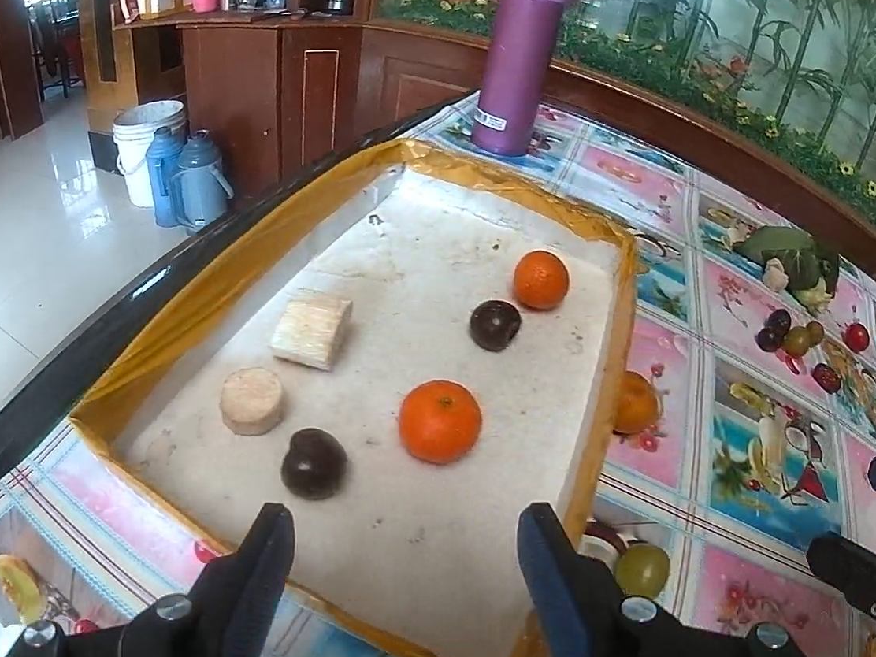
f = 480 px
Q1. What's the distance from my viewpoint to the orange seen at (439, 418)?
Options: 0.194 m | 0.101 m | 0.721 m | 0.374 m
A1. 0.194 m

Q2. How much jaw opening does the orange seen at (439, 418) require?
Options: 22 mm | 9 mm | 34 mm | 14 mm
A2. 34 mm

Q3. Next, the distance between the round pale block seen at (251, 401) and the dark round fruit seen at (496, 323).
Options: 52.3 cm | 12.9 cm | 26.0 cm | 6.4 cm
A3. 12.9 cm

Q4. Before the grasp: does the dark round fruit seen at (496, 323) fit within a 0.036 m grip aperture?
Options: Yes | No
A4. Yes

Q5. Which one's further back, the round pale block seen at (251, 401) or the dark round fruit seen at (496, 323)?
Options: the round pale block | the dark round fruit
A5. the dark round fruit

